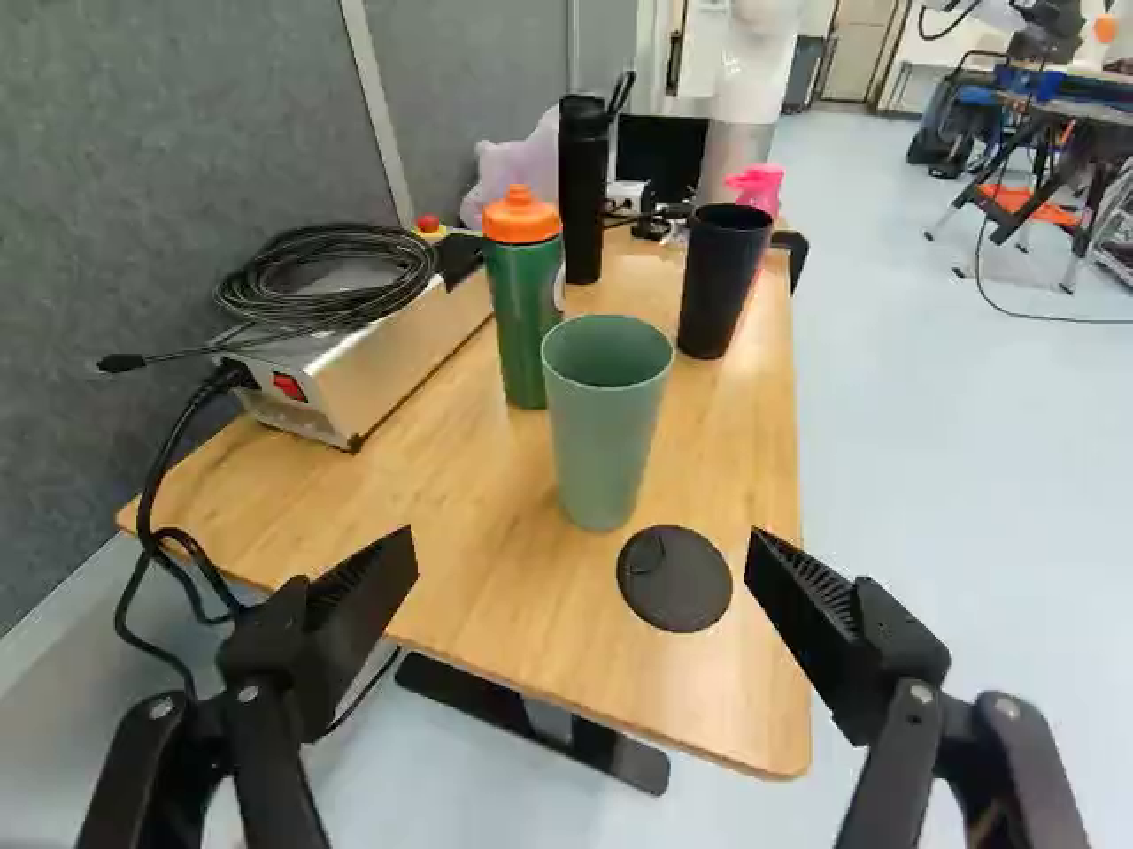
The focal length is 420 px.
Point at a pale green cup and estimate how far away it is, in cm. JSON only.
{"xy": [608, 363], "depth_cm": 33.1}
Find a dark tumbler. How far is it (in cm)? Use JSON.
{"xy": [730, 234], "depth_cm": 43.4}
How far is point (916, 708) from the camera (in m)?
0.098
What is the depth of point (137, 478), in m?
0.415
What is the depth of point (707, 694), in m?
0.280
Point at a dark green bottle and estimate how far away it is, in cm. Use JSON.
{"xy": [521, 225], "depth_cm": 34.3}
